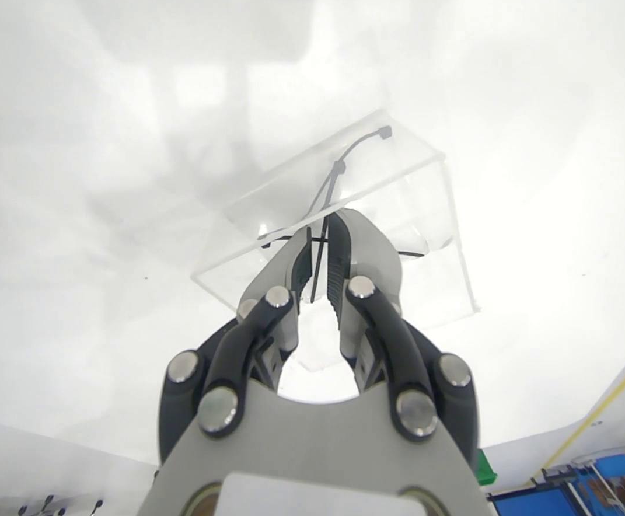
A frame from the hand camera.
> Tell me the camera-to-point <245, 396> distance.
Approximately 6.6 centimetres
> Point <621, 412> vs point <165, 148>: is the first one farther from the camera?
Yep
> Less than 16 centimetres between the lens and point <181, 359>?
Yep
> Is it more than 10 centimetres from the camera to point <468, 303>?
Yep
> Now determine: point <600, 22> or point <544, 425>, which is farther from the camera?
Point <544, 425>
